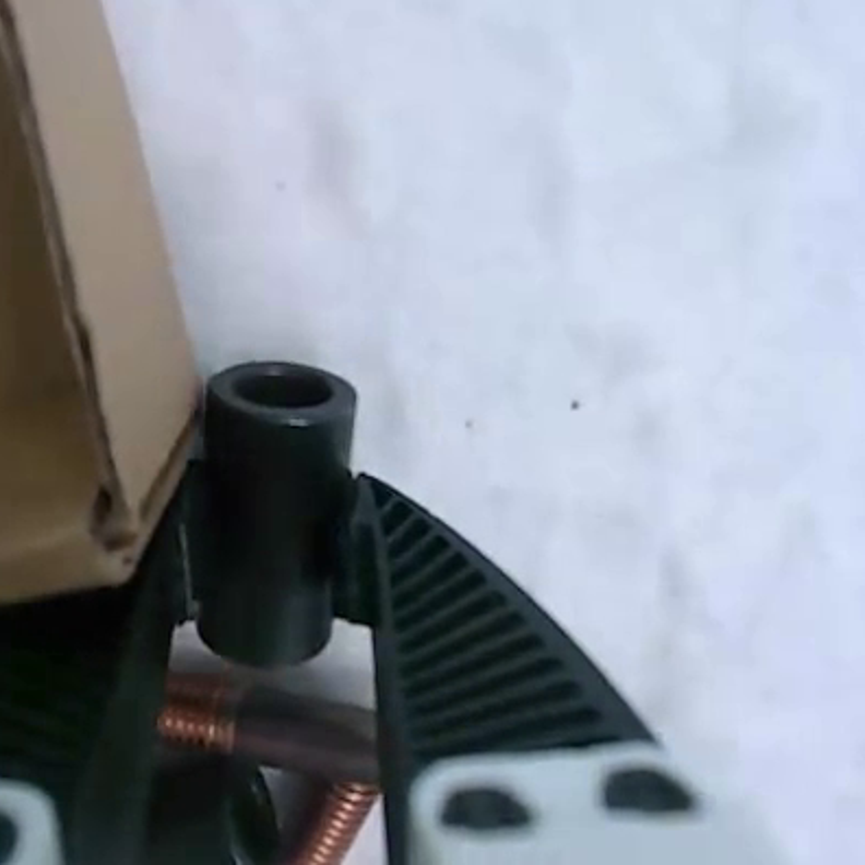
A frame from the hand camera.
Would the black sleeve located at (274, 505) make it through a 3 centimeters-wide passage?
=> Yes.
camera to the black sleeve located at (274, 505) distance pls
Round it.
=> 0.11 meters.
